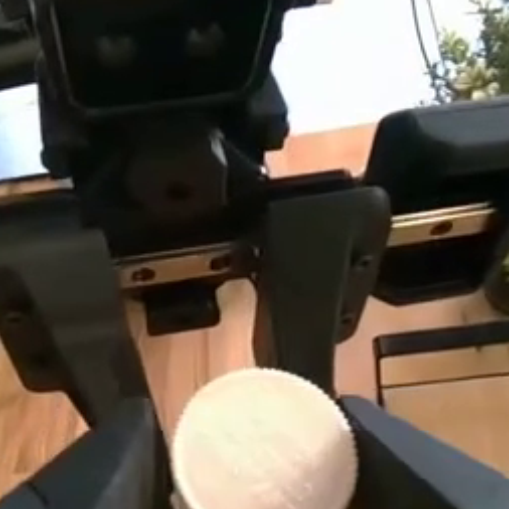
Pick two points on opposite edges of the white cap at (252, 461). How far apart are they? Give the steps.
True size ≈ 2.5 cm
Edges: (172, 461), (355, 461)
Apparent size = 355 - 172 = 183 px
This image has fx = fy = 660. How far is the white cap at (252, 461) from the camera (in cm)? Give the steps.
Distance = focal length * true size / apparent size = 660 * 2.5 / 183 = 9.0 cm
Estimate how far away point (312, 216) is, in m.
0.15
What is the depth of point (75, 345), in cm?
14.4
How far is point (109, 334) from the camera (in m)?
0.14
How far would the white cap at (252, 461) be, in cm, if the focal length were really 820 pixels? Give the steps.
Distance = focal length * true size / apparent size = 820 * 2.5 / 183 = 11.2 cm
